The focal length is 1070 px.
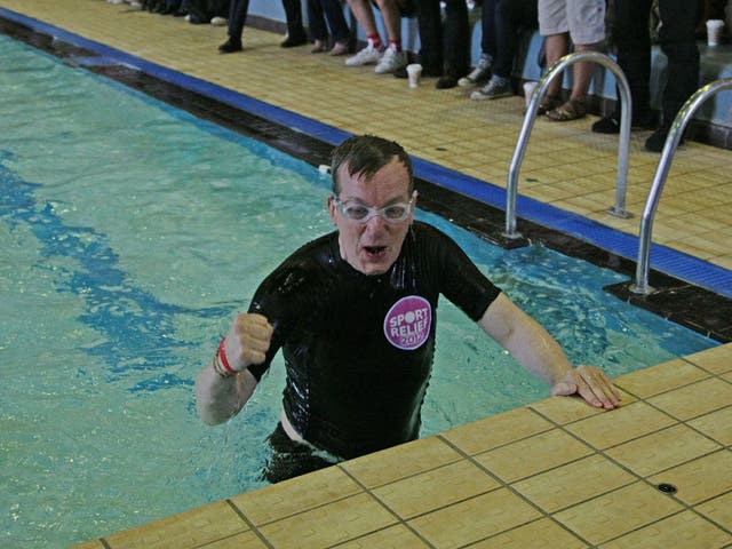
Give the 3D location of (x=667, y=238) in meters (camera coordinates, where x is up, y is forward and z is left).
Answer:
(0.17, 5.09, -1.43)

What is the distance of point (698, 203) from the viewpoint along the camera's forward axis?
562cm

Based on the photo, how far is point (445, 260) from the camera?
282cm

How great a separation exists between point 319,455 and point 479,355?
1.79 meters

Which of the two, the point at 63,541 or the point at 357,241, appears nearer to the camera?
the point at 357,241

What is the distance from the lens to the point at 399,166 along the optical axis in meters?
2.55

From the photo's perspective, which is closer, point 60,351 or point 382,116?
point 60,351

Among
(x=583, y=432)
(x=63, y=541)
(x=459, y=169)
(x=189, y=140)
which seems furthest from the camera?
(x=189, y=140)

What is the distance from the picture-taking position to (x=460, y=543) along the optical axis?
2.08 metres

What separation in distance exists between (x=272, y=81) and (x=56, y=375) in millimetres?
5025

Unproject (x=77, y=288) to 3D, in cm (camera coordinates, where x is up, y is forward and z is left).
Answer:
(-7, 516, 139)

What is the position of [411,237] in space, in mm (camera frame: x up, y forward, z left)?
(97, 2795, -118)

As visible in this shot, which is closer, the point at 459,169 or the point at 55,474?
the point at 55,474

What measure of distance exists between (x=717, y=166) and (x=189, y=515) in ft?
16.2

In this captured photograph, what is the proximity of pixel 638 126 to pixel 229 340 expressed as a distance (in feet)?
17.6

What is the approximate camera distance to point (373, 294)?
2.69 metres

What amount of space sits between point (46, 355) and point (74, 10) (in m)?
9.88

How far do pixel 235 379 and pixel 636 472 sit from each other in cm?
92

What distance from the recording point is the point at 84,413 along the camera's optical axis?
4148 millimetres

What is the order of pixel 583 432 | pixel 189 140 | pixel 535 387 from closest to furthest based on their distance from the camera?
1. pixel 583 432
2. pixel 535 387
3. pixel 189 140

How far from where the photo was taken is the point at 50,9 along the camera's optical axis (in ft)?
44.3

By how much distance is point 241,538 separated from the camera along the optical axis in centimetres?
209

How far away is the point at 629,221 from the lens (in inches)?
212
